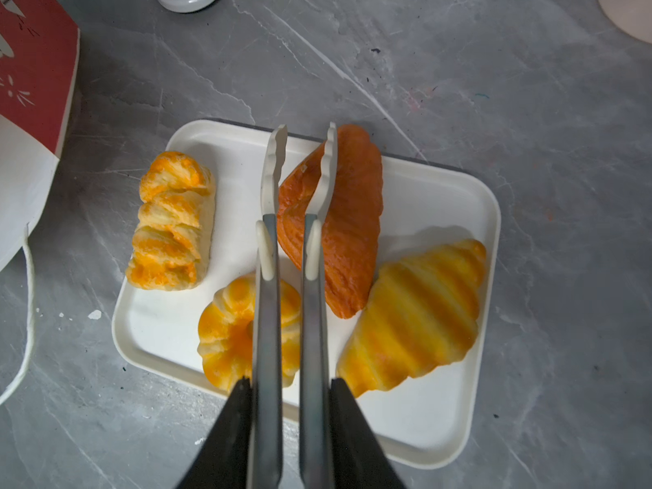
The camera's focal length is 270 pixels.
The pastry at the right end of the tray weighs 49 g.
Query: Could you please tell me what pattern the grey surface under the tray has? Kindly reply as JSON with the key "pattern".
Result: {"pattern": "marble-like veins"}
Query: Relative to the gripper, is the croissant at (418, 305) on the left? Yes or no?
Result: No
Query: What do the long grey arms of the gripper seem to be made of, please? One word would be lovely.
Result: Metal
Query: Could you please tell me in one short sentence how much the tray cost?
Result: I can't tell the tray's price from the photo.
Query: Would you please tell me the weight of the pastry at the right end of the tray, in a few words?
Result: It weighs 49 g.
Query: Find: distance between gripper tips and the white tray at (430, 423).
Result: 188 millimetres.
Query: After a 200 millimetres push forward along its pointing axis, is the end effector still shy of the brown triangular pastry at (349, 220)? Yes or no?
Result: No
